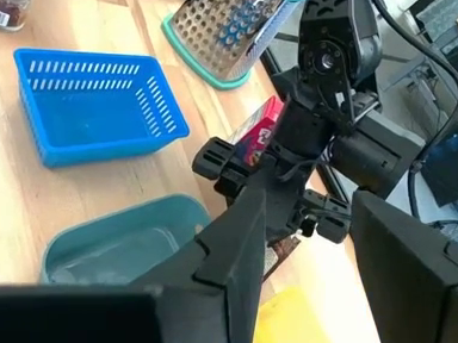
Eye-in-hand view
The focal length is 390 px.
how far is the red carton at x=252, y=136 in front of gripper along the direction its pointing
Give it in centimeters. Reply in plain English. 34.3 cm ahead.
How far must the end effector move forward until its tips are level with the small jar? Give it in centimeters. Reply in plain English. Something like 32.6 cm.
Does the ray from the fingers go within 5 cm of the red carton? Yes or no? no
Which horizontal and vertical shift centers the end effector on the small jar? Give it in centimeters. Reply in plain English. Shift it 28.9 cm to the left and 5.2 cm up.
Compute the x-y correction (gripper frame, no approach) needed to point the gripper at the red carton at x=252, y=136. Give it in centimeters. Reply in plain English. The alignment correction needed for the red carton at x=252, y=136 in the gripper's frame is 3.9 cm to the left and 10.2 cm down.
